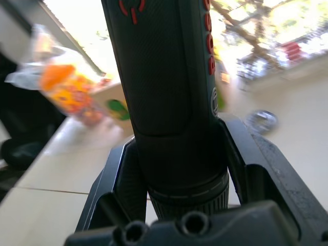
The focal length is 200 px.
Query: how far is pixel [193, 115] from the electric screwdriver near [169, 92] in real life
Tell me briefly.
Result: approx 0.011 meters
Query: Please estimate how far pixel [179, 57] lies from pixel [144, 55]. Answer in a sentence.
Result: The distance is about 0.011 meters.
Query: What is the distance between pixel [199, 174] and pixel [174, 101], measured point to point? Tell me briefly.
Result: Somewhere around 0.030 meters.
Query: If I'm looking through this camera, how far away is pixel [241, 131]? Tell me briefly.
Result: 0.069 meters from the camera.
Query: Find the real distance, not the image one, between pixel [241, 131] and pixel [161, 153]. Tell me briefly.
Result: Looks like 0.029 meters.
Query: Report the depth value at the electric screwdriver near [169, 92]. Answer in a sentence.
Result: I'd say 0.064 meters.
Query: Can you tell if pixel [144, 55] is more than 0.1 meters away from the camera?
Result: no
